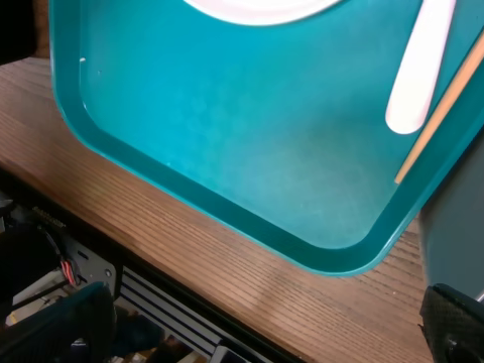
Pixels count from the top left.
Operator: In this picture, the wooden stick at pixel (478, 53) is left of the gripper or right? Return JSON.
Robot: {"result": "right"}
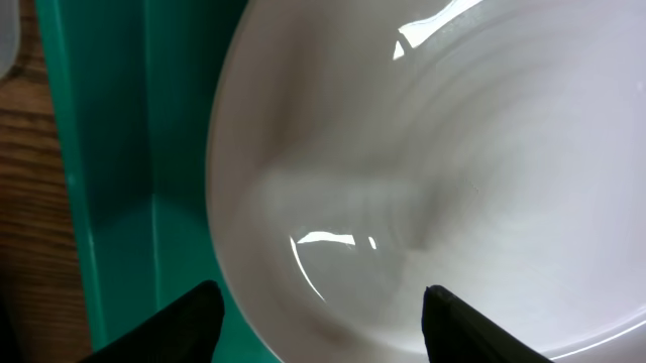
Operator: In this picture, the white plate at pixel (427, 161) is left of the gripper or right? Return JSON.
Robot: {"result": "right"}
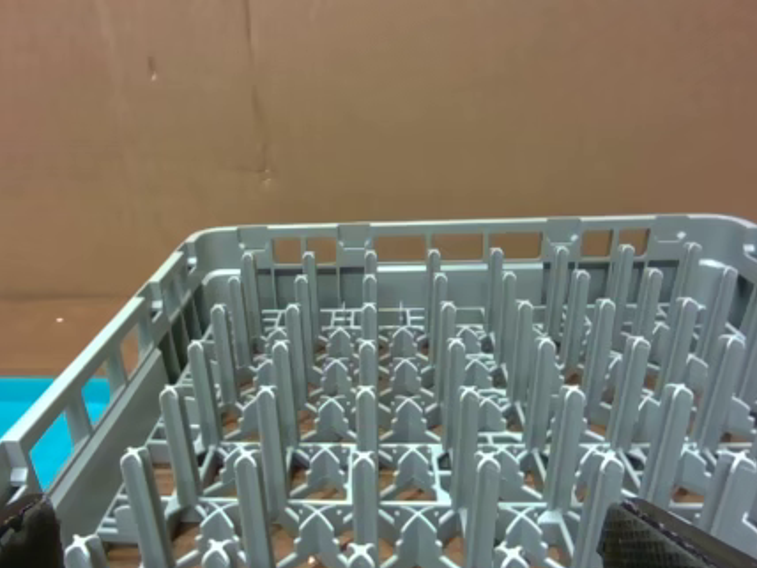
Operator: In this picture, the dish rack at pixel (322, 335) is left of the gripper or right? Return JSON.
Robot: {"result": "left"}
